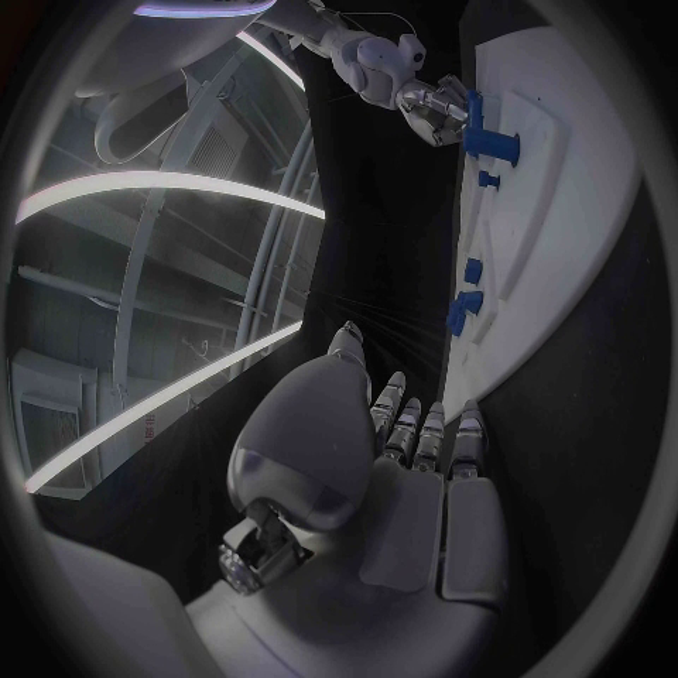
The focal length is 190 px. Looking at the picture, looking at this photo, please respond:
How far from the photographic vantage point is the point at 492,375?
4.44 inches

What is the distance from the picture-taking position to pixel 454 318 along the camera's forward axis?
0.810ft

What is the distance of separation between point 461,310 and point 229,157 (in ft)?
10.14

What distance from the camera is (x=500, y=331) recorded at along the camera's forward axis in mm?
110

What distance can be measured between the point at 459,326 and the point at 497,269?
0.13 meters

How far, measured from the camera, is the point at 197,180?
105.0cm

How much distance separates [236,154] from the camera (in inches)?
77.80

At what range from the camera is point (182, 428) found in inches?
29.82

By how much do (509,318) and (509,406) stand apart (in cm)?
4.6

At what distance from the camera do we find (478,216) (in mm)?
204

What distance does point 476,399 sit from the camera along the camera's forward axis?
13.8cm

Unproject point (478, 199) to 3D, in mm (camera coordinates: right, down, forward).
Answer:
(184, -151, 191)

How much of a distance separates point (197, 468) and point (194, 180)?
1.59 metres

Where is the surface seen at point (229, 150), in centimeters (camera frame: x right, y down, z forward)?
(-151.9, -208.0, 186.5)

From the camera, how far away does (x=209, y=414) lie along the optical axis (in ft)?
2.94

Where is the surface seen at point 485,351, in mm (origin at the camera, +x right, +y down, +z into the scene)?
(122, 7, 135)
